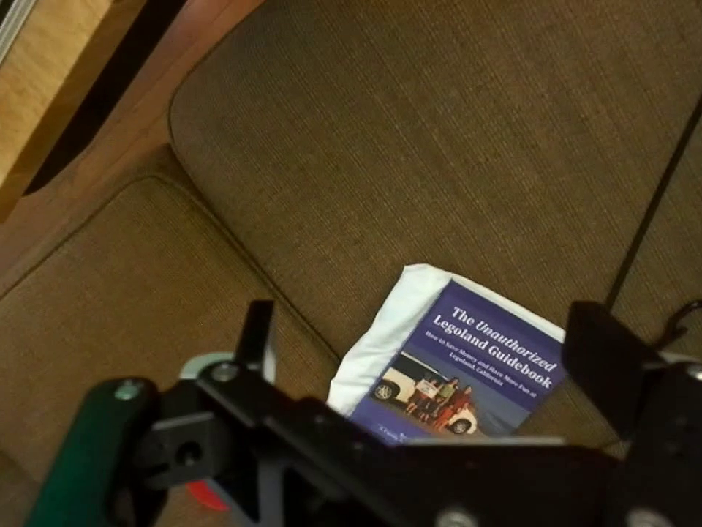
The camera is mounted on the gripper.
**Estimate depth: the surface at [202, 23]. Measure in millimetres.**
The camera is 896 millimetres from the surface at [202, 23].

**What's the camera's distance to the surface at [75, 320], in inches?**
Looks like 26.7 inches.

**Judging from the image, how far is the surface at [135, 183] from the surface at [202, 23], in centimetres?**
approx 43.3 centimetres

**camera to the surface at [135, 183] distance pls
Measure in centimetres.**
That's 60.0 centimetres.

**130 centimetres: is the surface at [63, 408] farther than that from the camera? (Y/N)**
N

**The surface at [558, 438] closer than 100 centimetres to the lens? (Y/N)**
Y

